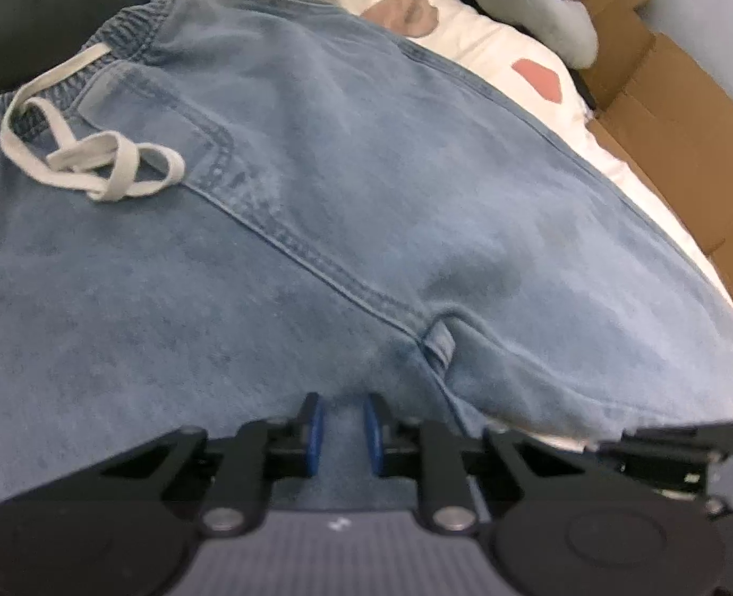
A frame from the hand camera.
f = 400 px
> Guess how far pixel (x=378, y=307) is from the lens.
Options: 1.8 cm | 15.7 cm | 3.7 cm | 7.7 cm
15.7 cm
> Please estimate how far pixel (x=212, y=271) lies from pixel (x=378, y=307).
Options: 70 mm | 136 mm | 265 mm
70 mm
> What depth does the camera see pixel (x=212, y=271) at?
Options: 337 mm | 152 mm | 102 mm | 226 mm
152 mm
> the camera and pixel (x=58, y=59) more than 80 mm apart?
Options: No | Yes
Yes
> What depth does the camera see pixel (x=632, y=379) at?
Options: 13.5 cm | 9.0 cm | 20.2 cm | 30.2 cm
20.2 cm
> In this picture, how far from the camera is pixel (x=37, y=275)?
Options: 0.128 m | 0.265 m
0.128 m
